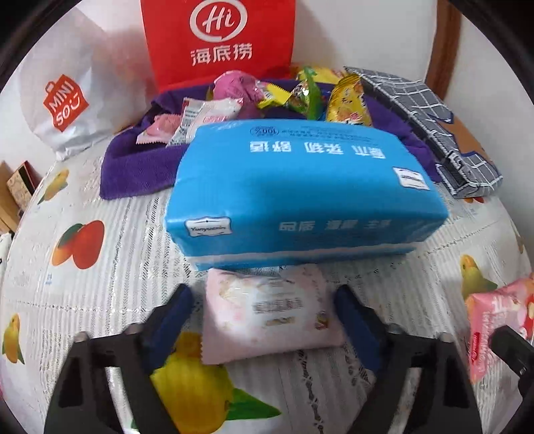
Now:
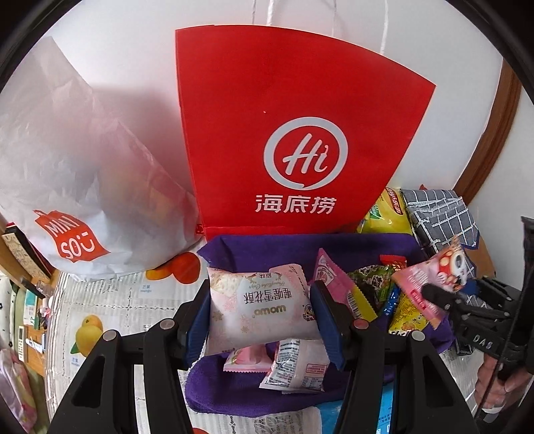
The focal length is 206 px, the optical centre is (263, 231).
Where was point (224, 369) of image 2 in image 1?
[137, 142]
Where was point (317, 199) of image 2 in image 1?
[236, 46]
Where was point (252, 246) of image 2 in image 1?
[193, 92]
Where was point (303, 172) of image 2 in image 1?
[217, 29]
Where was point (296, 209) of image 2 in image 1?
[222, 57]
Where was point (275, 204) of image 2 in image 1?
[205, 56]
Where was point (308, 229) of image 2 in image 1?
hidden
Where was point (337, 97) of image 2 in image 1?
out of view
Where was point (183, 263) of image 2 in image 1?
hidden
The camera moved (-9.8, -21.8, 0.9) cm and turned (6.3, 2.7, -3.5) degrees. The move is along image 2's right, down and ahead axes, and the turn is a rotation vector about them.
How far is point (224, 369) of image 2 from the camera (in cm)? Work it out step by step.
In image 1: (137, 142)
Lens distortion: too large to triangulate
Depth ≈ 16.2 cm
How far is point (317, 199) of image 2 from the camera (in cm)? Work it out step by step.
In image 1: (236, 46)
Lens distortion: too large to triangulate
Depth ≈ 22.9 cm
